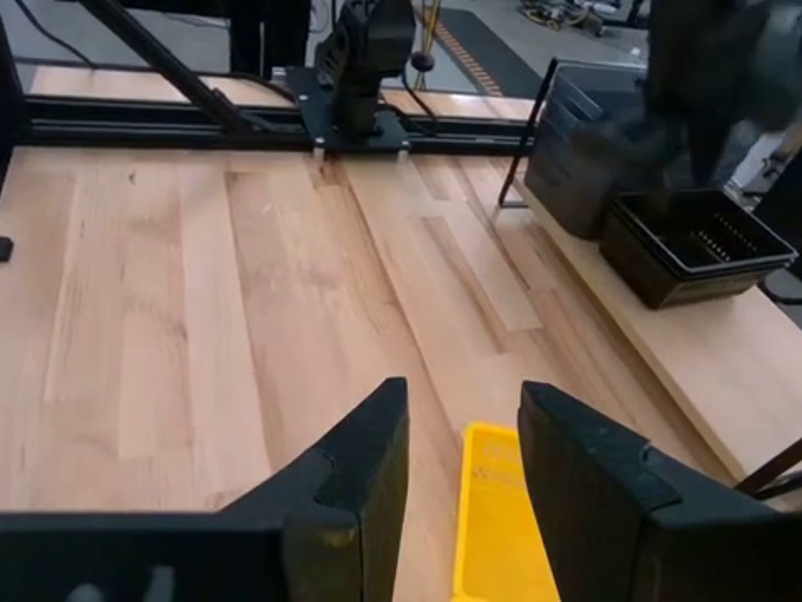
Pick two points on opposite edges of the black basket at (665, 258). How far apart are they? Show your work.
True span ≈ 17.4 cm
Opposite edges: (602, 253), (785, 244)
Span in the image = sqrt((785 - 602)^2 + (253 - 244)^2) = 183 px
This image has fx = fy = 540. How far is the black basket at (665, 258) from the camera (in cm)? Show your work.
Distance = focal length * true span / span in the image = 540 * 17.4 / 183 = 51.3 cm
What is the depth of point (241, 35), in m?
0.974
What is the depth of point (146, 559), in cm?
3.5
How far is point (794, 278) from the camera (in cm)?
226.4
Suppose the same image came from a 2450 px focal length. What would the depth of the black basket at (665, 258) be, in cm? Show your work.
Distance = focal length * true span / span in the image = 2450 * 17.4 / 183 = 233.0 cm
